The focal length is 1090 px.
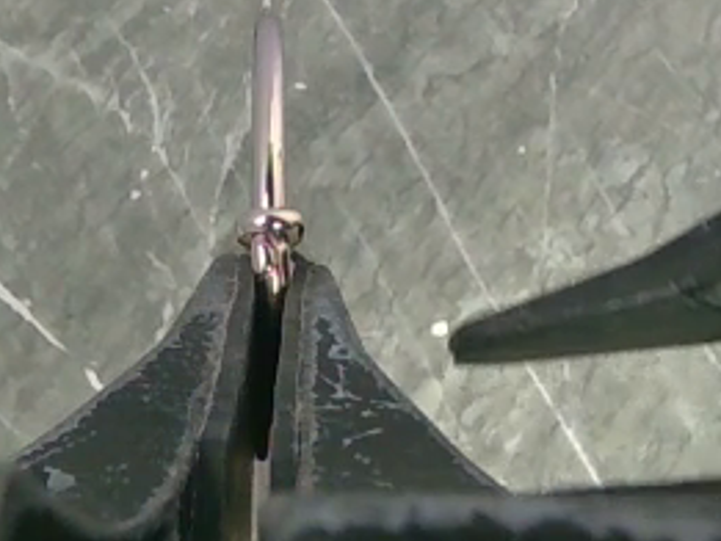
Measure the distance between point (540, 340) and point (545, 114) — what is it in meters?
0.333

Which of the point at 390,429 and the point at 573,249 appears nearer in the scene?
the point at 390,429

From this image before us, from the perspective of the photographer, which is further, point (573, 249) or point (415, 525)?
point (573, 249)

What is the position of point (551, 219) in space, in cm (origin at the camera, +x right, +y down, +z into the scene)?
(8.7, -2.4, 49.9)

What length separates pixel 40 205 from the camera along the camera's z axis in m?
0.467

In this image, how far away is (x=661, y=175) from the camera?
0.514 meters

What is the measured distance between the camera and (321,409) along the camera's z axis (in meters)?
0.094

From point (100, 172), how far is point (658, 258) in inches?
13.31

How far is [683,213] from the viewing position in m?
0.509

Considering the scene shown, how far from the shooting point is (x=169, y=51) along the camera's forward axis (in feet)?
1.645

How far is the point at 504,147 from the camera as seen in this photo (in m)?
0.508

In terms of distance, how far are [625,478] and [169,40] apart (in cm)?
28.2

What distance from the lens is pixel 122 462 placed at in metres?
0.081

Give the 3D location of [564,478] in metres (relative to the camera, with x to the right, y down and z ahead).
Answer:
(0.084, 0.085, 0.460)

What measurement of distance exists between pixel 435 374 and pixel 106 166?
17.0 cm

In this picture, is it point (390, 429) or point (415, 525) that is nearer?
point (415, 525)

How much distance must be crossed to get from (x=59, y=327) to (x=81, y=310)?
1.1 centimetres

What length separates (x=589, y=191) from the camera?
50.6cm

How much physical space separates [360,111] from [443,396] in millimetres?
137

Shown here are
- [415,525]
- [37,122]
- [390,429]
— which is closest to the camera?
[415,525]

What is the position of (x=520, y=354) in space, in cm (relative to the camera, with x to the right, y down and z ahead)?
(3.0, 1.5, 20.8)

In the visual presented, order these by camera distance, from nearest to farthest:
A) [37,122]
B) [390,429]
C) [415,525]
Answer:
[415,525], [390,429], [37,122]

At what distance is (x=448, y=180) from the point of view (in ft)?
1.634
